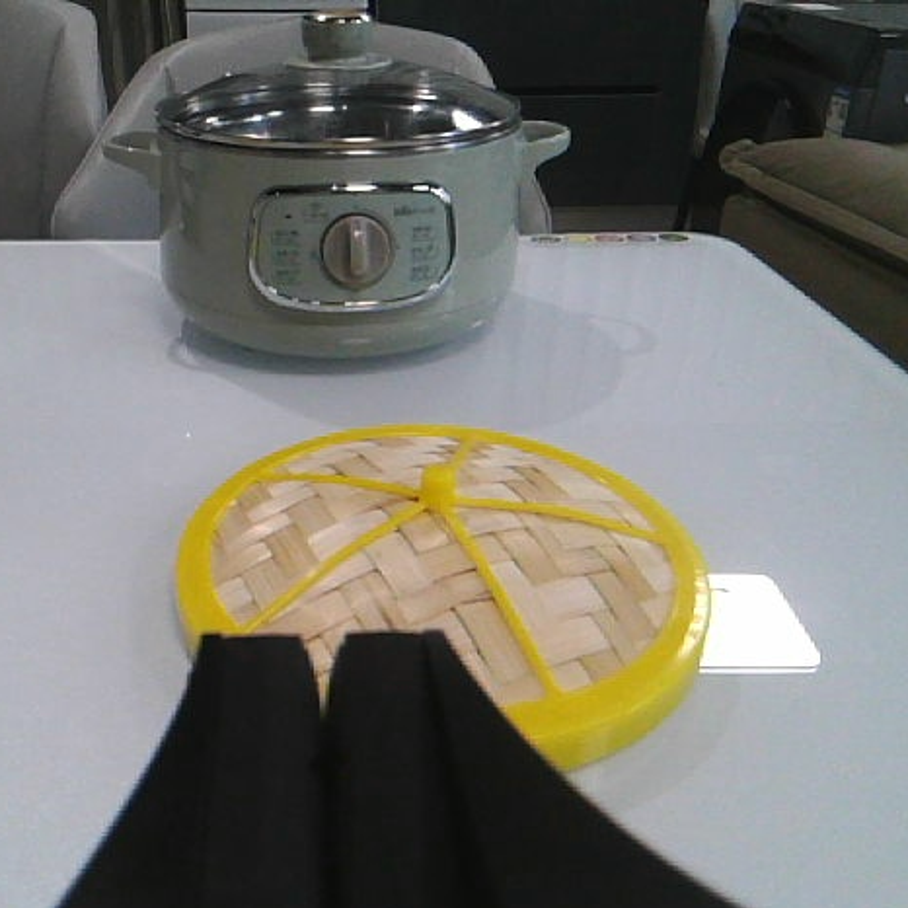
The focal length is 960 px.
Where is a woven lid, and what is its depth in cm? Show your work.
Location: (499, 540)
Endpoints: (213, 495), (699, 653)
Size in the image = √((699 − 213)² + (653 − 495)²) = 511 px
True size ≈ 21.4 cm
Distance from the camera = focal length × true size ÷ size in the image = 960 × 21.4 ÷ 511 = 40.2 cm
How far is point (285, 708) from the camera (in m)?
0.099
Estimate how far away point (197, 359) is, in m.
0.629
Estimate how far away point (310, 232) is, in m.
0.547
